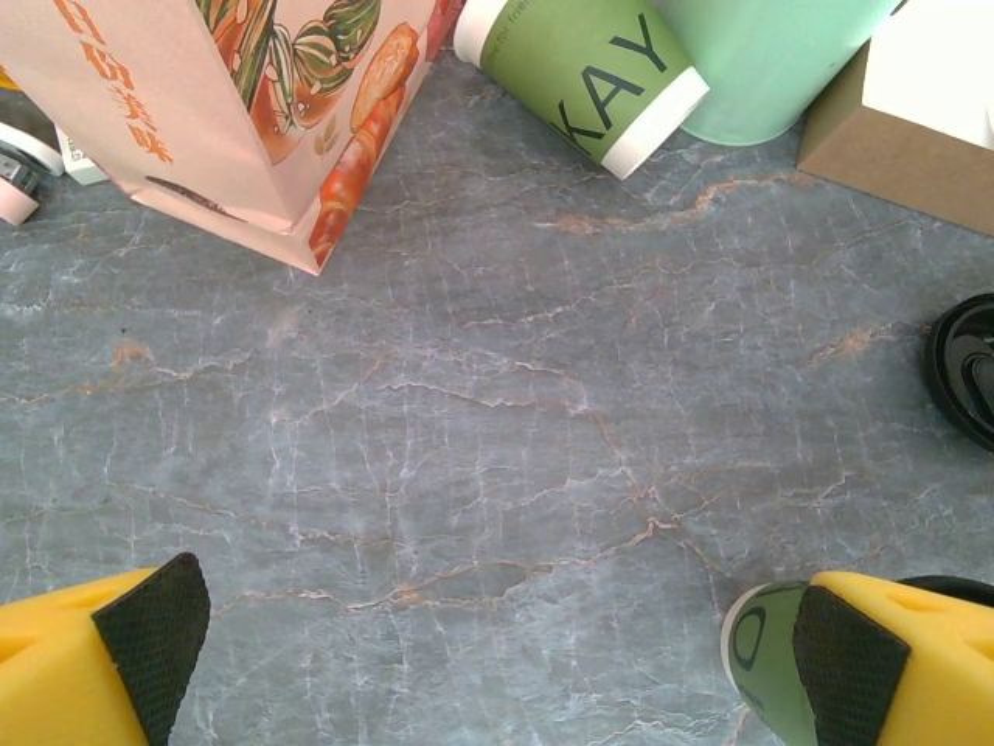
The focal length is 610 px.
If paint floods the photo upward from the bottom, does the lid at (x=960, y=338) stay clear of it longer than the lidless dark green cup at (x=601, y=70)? no
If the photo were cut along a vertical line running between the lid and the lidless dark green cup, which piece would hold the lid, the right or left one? right
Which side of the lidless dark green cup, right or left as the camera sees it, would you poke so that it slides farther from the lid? right
